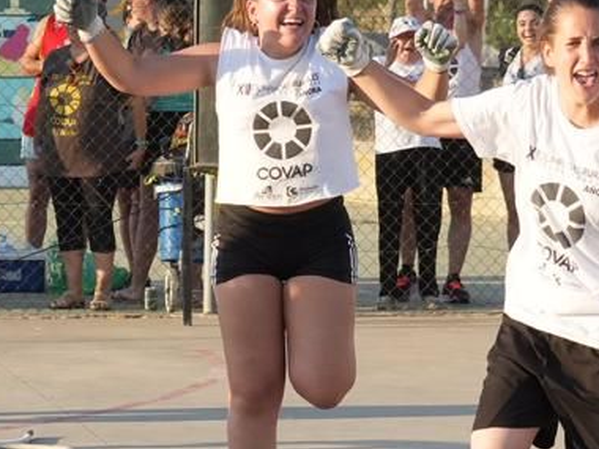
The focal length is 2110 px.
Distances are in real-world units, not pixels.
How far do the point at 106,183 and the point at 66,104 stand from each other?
494 millimetres

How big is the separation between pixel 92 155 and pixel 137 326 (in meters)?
1.02

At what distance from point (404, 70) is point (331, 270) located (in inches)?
231

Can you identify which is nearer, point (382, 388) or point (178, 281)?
point (382, 388)

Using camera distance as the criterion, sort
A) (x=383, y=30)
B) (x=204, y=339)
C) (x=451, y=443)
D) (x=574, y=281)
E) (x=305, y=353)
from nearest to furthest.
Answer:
(x=574, y=281)
(x=305, y=353)
(x=451, y=443)
(x=204, y=339)
(x=383, y=30)

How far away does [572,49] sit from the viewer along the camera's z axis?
16.9 ft

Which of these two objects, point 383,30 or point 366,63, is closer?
point 366,63

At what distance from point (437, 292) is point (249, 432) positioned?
6429 mm

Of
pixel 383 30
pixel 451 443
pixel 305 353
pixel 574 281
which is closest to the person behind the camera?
pixel 574 281

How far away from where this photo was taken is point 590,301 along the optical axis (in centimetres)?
514

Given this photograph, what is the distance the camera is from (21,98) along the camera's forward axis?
20.8 meters

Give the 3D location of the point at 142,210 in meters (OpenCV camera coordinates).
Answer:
(-0.90, -0.08, 12.05)

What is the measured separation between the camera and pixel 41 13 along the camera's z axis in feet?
72.2

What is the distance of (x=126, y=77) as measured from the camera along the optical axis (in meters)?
6.16

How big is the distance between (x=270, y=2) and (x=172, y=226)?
5.65 meters

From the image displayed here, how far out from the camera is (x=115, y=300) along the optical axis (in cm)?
1231

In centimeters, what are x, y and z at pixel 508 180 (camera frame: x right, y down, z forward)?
(127, -27, 1284)

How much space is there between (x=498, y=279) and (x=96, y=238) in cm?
320

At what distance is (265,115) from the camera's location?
244 inches

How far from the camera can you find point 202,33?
36.1ft

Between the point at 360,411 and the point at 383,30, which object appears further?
the point at 383,30

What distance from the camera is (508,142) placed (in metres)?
5.34

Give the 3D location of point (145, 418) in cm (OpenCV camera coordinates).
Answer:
(-64, 81, 877)
